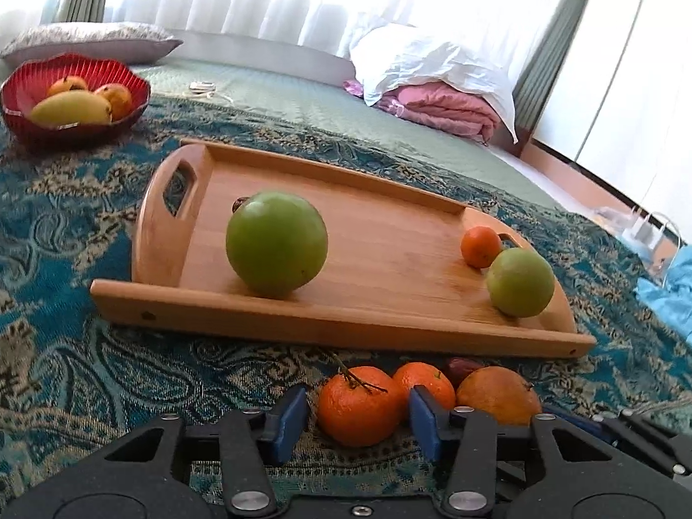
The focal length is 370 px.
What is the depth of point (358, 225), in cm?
32.9
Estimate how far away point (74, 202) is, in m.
0.222
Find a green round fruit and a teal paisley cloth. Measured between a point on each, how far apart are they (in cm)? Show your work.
Green round fruit: pixel (276, 236), depth ≈ 18.3 cm
Teal paisley cloth: pixel (58, 381), depth ≈ 11.5 cm
Difference in the image plane ≈ 10.9 cm
Depth difference = 18.3 − 11.5 = 6.8 cm
Distance = √(difference in the image plane² + depth difference²) = √(10.9² + 6.8²) = 12.8 cm
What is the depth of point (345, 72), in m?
1.451
